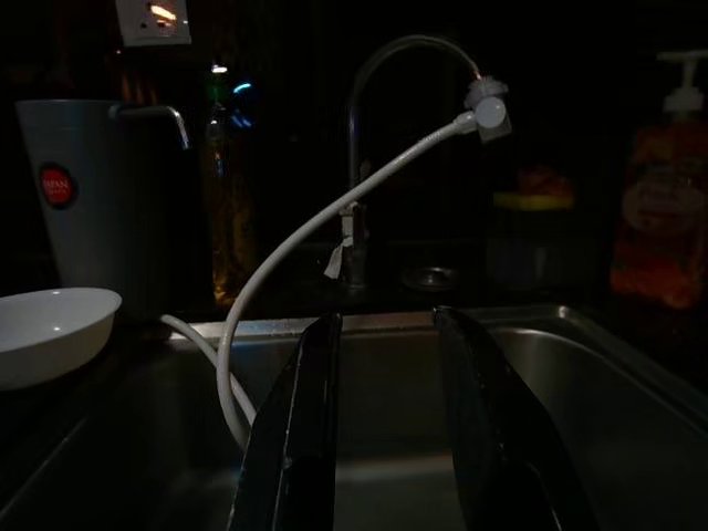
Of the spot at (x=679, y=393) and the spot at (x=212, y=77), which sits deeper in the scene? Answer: the spot at (x=212, y=77)
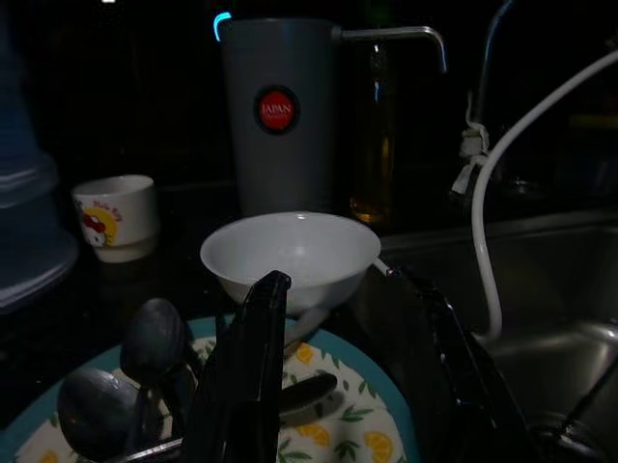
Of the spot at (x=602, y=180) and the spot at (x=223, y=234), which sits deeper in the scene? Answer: the spot at (x=602, y=180)
